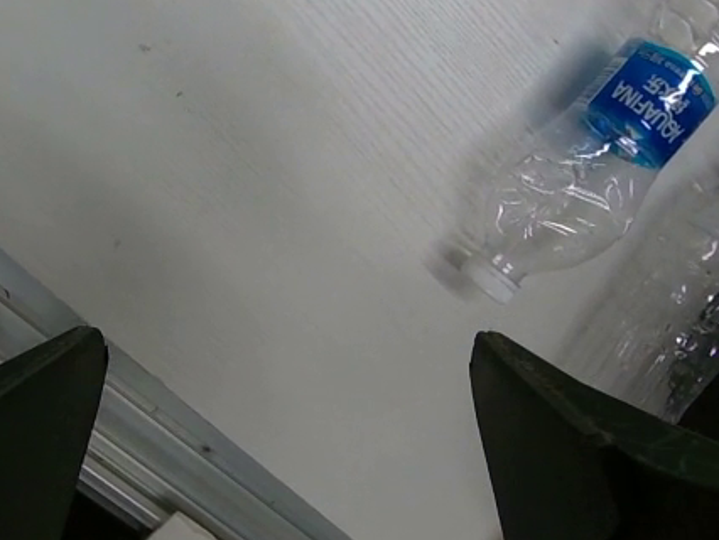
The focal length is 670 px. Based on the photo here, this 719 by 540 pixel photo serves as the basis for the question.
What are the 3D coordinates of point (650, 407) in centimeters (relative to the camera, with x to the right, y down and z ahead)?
(18.9, 9.0, 44.5)

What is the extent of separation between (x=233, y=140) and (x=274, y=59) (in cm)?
4.7

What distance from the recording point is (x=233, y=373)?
0.39 m

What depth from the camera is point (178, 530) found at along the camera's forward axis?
0.41 meters

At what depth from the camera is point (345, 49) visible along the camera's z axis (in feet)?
1.13

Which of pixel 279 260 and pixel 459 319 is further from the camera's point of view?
pixel 459 319

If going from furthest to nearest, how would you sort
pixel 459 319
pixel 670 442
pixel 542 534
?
pixel 459 319
pixel 542 534
pixel 670 442

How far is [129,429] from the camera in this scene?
395 millimetres

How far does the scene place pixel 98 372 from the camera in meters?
0.15

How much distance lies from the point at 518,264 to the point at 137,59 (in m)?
0.23

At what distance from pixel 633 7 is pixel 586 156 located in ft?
0.31

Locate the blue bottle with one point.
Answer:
(625, 137)

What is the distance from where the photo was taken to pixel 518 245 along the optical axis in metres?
0.36

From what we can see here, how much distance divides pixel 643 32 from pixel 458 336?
197mm

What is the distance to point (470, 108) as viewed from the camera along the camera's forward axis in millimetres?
366

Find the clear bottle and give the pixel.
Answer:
[718, 272]

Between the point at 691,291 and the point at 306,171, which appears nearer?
the point at 306,171

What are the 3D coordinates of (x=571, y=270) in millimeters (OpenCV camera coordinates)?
(126, 1, 406)

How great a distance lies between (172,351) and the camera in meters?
0.38
